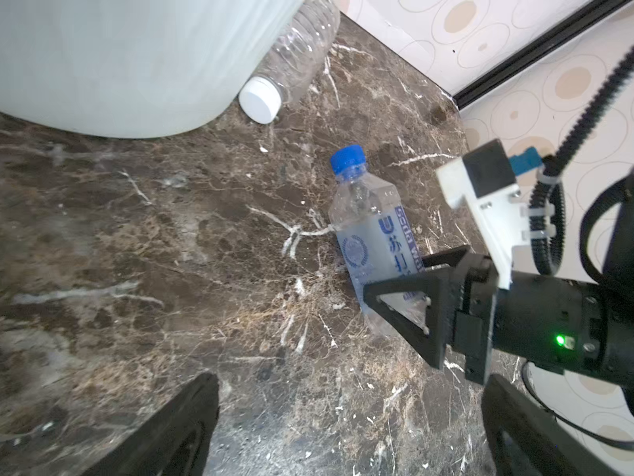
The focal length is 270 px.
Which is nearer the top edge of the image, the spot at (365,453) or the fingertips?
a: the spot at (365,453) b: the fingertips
b: the fingertips
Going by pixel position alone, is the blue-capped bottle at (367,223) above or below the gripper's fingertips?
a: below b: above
b: above
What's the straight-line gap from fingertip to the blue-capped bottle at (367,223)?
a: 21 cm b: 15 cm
b: 15 cm
